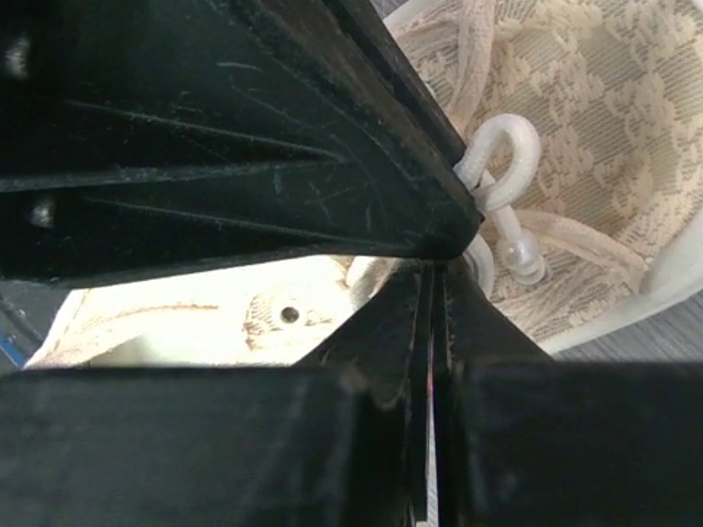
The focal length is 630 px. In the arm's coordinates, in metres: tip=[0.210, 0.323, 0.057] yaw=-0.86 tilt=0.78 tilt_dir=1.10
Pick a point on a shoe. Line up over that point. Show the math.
Shoe: at (652, 28)
Where the gripper would land: (489, 221)
Gap right in the image ≈ 0.048 m
Gap up in the image ≈ 0.053 m
Image right, in the arm's axes = (cos(yaw), sin(yaw)) = (cos(-0.86), sin(-0.86)) = (0.652, -0.758)
Image up, in the arm's axes = (-sin(yaw), cos(yaw)) = (0.758, 0.652)
Move = gap right × image right + gap up × image up = 0.048 × (0.652, -0.758) + 0.053 × (0.758, 0.652) = (0.071, -0.002) m
Target = tip + move = (0.210, 0.323) + (0.071, -0.002) = (0.281, 0.321) m
Length of the move = √(0.071² + (-0.002)²) = 0.071 m
Lined up before the move (within 0.02 m)? 0.071 ≥ 0.02, so no
